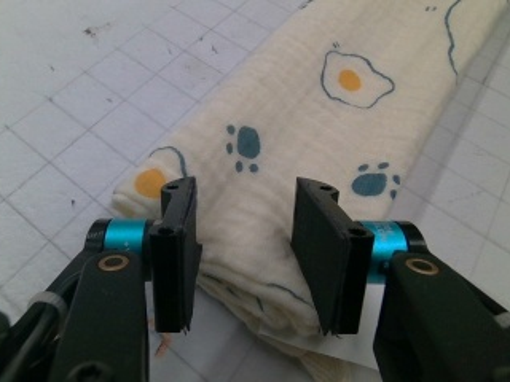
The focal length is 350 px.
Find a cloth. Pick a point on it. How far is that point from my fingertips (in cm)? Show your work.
Where the fingertips would meet: at (241, 213), depth ≈ 11.4 cm
Cloth: at (322, 113), depth ≈ 13.2 cm
Forward = object depth - fingertip depth = 13.2 - 11.4 = 1.8 cm
Right of the fingertips ≈ 3.3 cm
Down from the fingertips ≈ -3.7 cm
Distance = √(forward² + right² + down²) = √(1.8² + 3.3² + (-3.7)²) = 5.3 cm
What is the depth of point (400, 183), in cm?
12.3
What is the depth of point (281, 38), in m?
0.142
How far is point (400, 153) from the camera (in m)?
0.124
